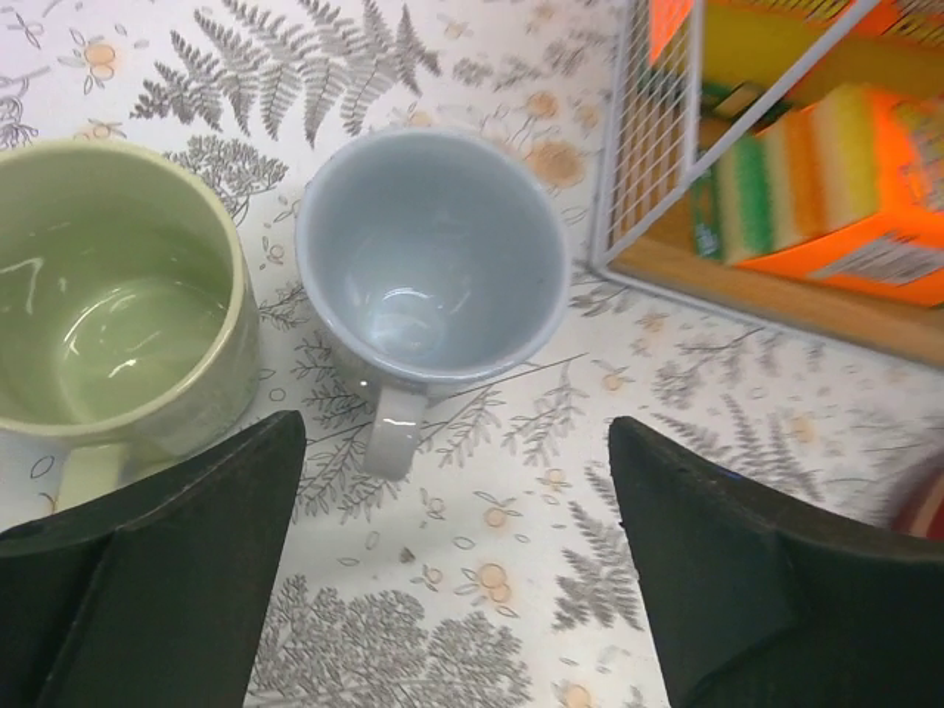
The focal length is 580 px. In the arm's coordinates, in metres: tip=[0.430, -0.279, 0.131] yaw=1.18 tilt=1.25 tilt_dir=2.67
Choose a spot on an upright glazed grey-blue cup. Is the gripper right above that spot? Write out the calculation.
Upright glazed grey-blue cup: at (431, 251)
Spot straight below the gripper: (392, 486)
Error right in the image ≈ 0.001 m
Error up in the image ≈ 0.081 m
Image right, in the arm's axes = (cos(yaw), sin(yaw)) = (cos(1.18), sin(1.18)) = (0.381, 0.925)
Image up, in the arm's axes = (-sin(yaw), cos(yaw)) = (-0.925, 0.381)
Move = error right × image right + error up × image up = 0.001 × (0.381, 0.925) + 0.081 × (-0.925, 0.381) = (-0.075, 0.032) m
New position = tip + move = (0.430, -0.279) + (-0.075, 0.032) = (0.355, -0.247) m
Distance to move = √((-0.075)² + 0.032²) = 0.082 m
Lined up (within 0.02 m)? 0.082 ≥ 0.02, so no
